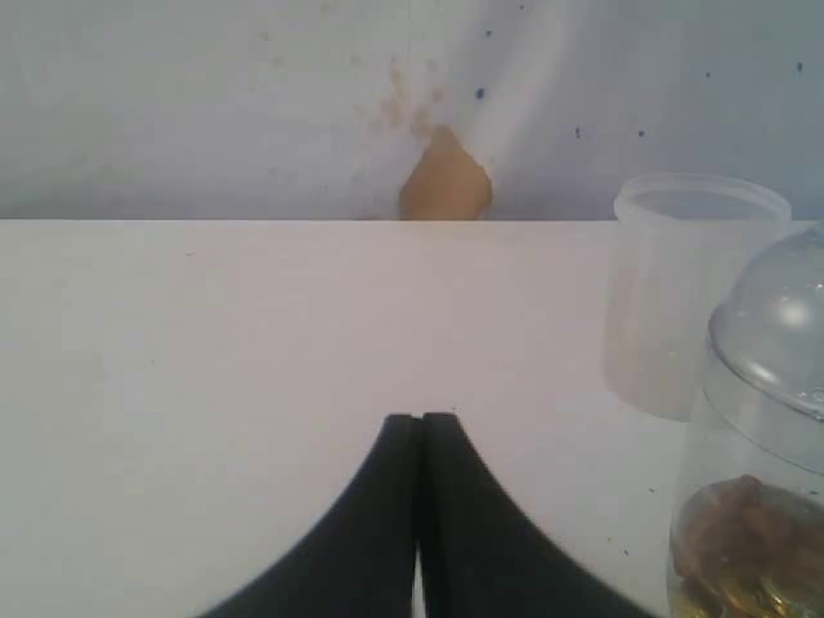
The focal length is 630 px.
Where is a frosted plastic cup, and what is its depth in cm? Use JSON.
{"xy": [690, 228], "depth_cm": 36.2}
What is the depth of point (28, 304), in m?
0.55
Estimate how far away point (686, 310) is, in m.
0.38
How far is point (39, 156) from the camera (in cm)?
71.4
